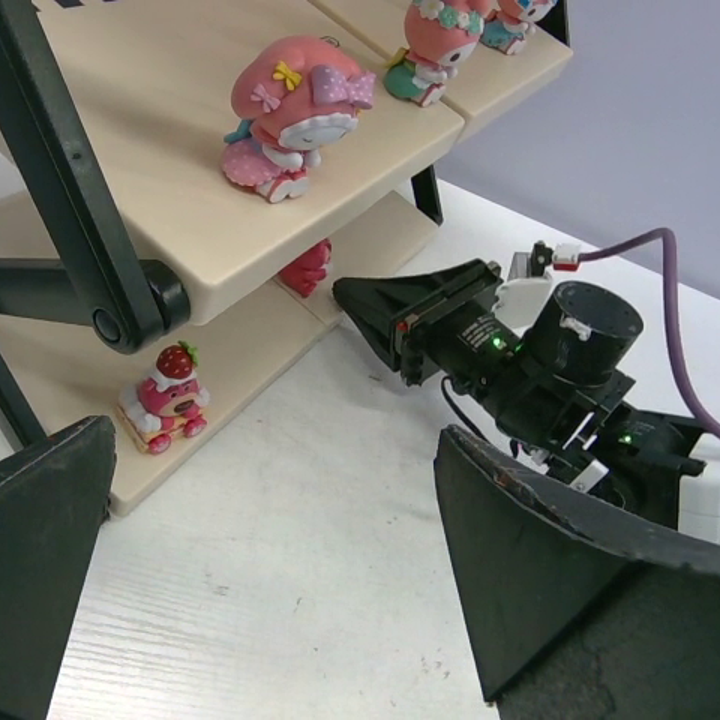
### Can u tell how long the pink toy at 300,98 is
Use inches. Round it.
2 inches.

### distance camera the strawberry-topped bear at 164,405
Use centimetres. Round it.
35 centimetres.

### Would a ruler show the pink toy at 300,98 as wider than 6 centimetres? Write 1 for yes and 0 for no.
0

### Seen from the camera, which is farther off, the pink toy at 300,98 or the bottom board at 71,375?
The bottom board.

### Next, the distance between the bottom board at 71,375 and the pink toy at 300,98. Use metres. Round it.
0.27 metres.

